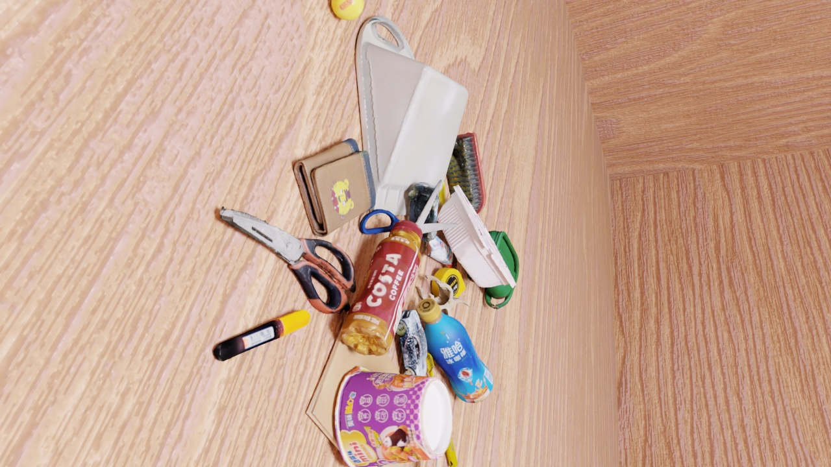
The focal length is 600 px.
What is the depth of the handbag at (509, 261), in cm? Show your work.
Opposite edges: (504, 231), (496, 309)
Real span across the line of sight ≈ 14.6 cm
Span in the image = sqrt((504 - 496)^2 + (309 - 231)^2) = 78 px
Distance from the camera = focal length * real span / span in the image = 600 * 14.6 / 78 = 112.3 cm
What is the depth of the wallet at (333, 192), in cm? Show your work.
Opposite edges: (302, 201), (371, 172)
Real span across the line of sight ≈ 8.5 cm
Span in the image = sqrt((371 - 302)^2 + (201 - 172)^2) = 75 px
Distance from the camera = focal length * real span / span in the image = 600 * 8.5 / 75 = 68.0 cm
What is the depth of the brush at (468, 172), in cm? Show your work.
Opposite edges: (464, 133), (477, 212)
Real span across the line of sight ≈ 14.1 cm
Span in the image = sqrt((477 - 464)^2 + (212 - 133)^2) = 80 px
Distance from the camera = focal length * real span / span in the image = 600 * 14.1 / 80 = 105.8 cm
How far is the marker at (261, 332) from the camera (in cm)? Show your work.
Opposite edges: (214, 355), (310, 314)
Real span across the line of sight ≈ 9.7 cm
Span in the image = sqrt((310 - 214)^2 + (355 - 314)^2) = 104 px
Distance from the camera = focal length * real span / span in the image = 600 * 9.7 / 104 = 56.0 cm
